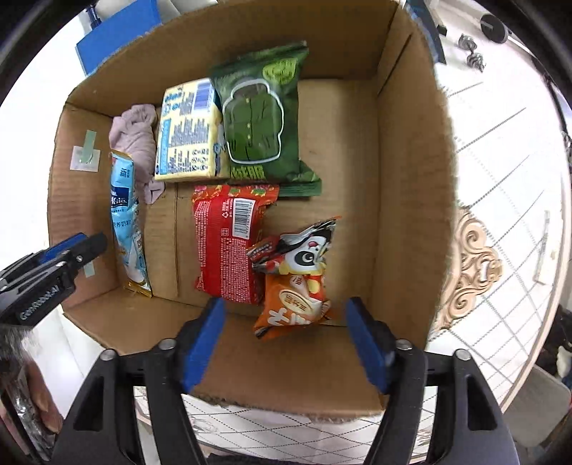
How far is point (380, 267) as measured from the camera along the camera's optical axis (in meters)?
0.17

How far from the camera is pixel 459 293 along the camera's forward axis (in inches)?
7.05

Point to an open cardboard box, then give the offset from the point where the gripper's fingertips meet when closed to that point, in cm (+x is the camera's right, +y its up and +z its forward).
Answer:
(404, 200), offset (7.5, 6.4, -0.5)

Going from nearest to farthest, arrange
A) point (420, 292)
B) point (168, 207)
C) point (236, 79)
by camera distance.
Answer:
point (420, 292) < point (236, 79) < point (168, 207)

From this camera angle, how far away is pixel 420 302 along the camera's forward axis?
0.308 feet

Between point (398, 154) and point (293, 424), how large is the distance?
0.35m

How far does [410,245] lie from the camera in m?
0.11

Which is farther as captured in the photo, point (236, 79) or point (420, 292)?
point (236, 79)

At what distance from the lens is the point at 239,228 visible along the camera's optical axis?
166mm

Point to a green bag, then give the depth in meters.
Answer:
[261,125], 0.129 meters

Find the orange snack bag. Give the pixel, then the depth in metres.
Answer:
(296,283), 0.149 metres

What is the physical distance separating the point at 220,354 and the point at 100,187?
0.826 feet

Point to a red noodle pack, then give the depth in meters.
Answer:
(228, 247), 0.170 meters

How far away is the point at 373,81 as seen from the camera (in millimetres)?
150

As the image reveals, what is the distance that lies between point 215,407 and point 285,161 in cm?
34.9

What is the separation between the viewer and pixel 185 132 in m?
0.15

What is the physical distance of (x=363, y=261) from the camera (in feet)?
0.60

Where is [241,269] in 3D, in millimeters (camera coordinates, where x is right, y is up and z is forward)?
(-35, -21, 171)

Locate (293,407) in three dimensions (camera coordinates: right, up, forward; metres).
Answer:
(0.005, -0.096, 0.101)

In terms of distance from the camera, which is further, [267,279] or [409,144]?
[267,279]

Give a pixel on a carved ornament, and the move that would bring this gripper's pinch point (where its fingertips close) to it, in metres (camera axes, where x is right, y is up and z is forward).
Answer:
[472,268], offset (0.202, 0.009, 0.044)

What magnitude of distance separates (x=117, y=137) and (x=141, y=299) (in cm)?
18.8
